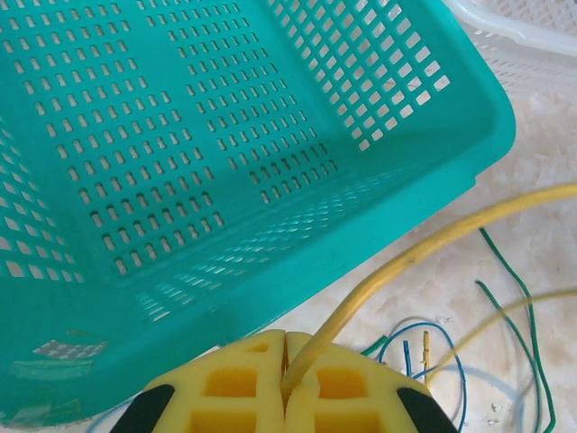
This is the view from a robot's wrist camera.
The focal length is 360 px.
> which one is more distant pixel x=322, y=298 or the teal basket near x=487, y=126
pixel x=322, y=298
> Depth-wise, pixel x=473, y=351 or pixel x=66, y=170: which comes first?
pixel x=66, y=170
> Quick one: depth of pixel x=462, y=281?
about 28.1 centimeters
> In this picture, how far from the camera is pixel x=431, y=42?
about 20.5 centimeters
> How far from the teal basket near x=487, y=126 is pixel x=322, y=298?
about 14.0 centimeters
